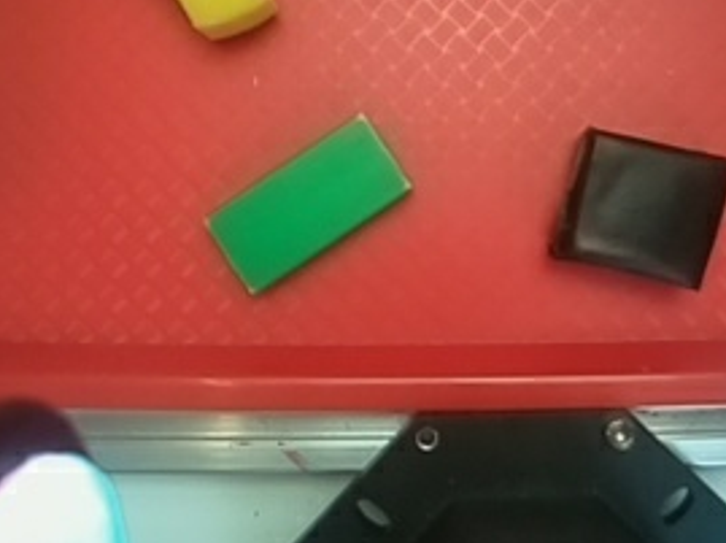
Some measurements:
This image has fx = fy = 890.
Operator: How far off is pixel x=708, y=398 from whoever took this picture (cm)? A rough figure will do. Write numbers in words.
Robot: twenty-seven centimetres
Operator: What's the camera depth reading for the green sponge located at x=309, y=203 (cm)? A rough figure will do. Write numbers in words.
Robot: twenty-eight centimetres
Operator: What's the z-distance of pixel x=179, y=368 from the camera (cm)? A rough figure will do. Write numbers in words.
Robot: twenty-nine centimetres
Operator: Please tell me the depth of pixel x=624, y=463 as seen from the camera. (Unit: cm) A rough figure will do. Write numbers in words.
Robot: twenty-seven centimetres
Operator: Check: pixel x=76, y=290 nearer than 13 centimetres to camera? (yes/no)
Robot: no
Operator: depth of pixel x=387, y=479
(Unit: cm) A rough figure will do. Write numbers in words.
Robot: twenty-seven centimetres
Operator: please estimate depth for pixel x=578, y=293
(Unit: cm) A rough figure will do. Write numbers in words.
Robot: twenty-nine centimetres
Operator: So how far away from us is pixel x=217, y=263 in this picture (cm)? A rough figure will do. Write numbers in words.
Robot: thirty centimetres
